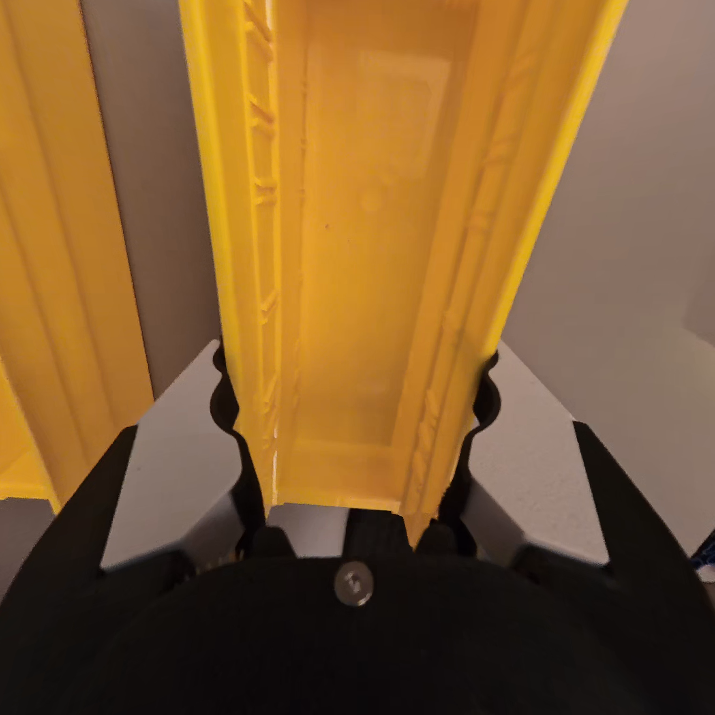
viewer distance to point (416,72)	6.1 in.
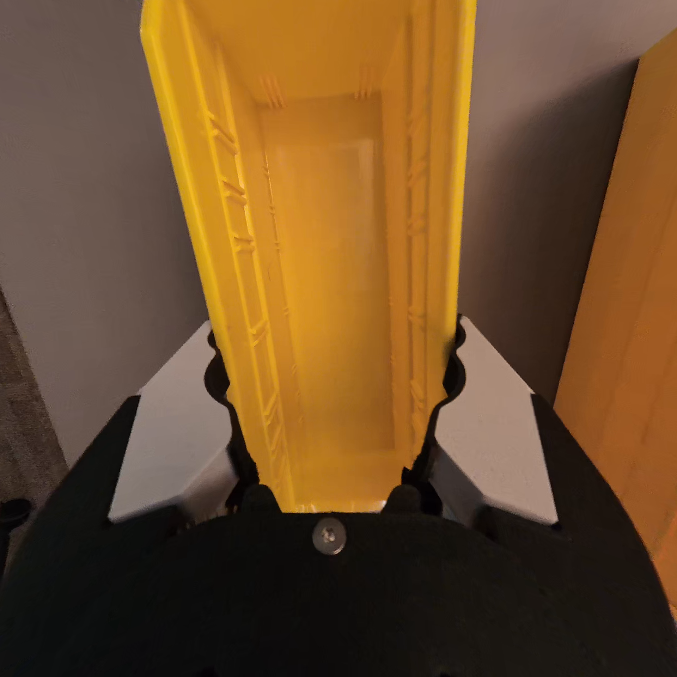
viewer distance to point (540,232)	7.8 in.
